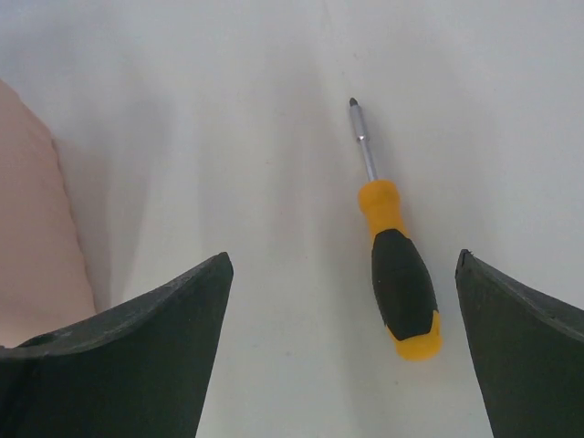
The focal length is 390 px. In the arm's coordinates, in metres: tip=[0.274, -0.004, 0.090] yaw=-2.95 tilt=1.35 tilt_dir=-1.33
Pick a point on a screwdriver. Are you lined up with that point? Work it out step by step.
Screwdriver: at (395, 259)
Where the gripper would land, going straight down: (374, 311)
Offset right in the picture ≈ 0.016 m
Offset up in the picture ≈ 0.019 m
Picture right, in the arm's axes = (cos(yaw), sin(yaw)) = (cos(-2.95), sin(-2.95)) = (-0.982, -0.190)
Picture up, in the arm's axes = (-sin(yaw), cos(yaw)) = (0.190, -0.982)
Move = offset right × picture right + offset up × picture up = 0.016 × (-0.982, -0.190) + 0.019 × (0.190, -0.982) = (-0.012, -0.022) m
Goal = tip + move = (0.274, -0.004) + (-0.012, -0.022) = (0.262, -0.026) m
Distance to move = √((-0.012)² + (-0.022)²) = 0.025 m
Lined up (within 0.02 m)? 0.025 ≥ 0.02, so no
